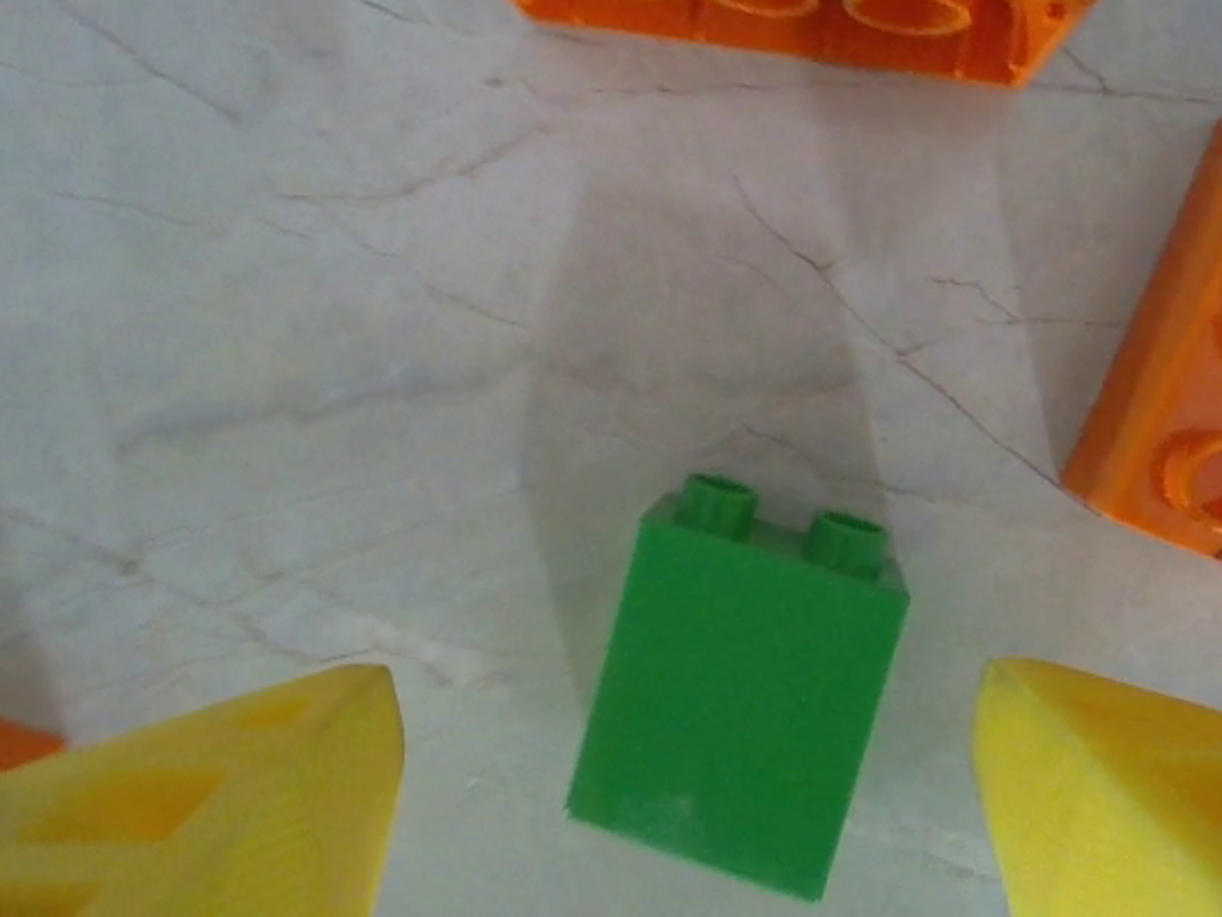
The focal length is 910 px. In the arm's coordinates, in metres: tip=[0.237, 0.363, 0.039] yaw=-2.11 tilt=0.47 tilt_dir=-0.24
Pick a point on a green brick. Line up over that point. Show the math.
Green brick: pixel (754, 640)
Spot straight below the gripper: (696, 674)
Offset right in the picture ≈ 0.007 m
Offset up in the picture ≈ 0.004 m
Picture right, in the arm's axes = (cos(yaw), sin(yaw)) = (cos(-2.11), sin(-2.11)) = (-0.513, -0.858)
Picture up, in the arm's axes = (-sin(yaw), cos(yaw)) = (0.858, -0.513)
Move = offset right × picture right + offset up × picture up = 0.007 × (-0.513, -0.858) + 0.004 × (0.858, -0.513) = (0.000, -0.008) m
Goal = tip + move = (0.237, 0.363) + (0.000, -0.008) = (0.237, 0.355) m
Length of the move = √(0.000² + (-0.008)²) = 0.008 m
Lined up to begin with (within 0.02 m)? 0.008 < 0.02, so yes
